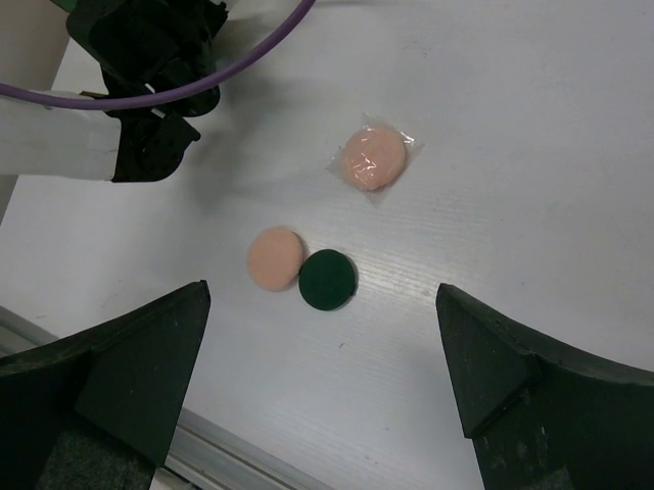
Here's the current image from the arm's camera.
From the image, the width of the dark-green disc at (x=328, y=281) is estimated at 0.05 m.
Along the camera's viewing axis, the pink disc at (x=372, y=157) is 0.35 m out.
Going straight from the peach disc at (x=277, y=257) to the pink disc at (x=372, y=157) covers 0.12 m.
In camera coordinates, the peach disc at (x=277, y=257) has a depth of 0.37 m.
